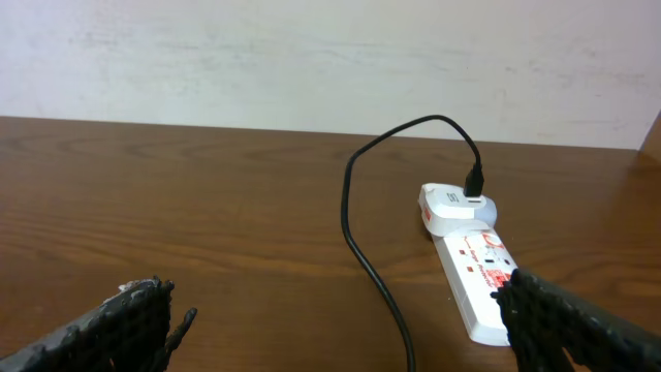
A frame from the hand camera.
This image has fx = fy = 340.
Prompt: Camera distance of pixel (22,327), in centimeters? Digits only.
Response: 26.5

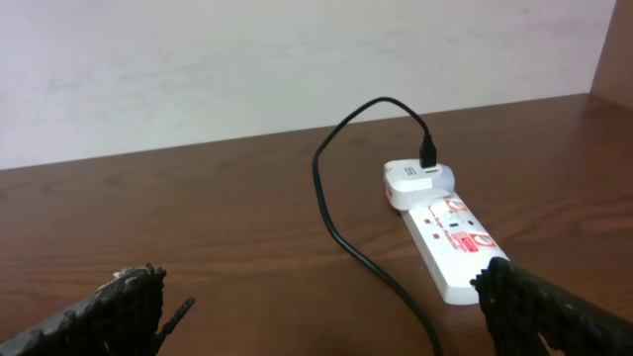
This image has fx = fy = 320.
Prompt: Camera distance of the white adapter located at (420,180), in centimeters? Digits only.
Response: 33.3

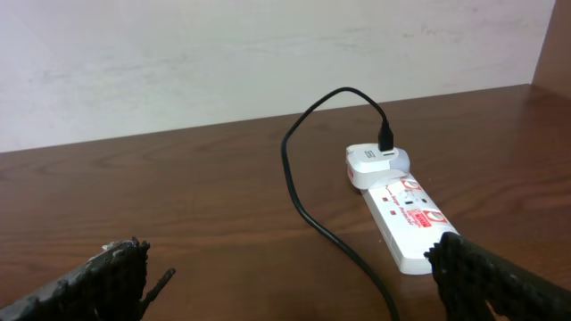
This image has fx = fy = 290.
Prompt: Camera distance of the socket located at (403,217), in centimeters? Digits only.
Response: 29.9

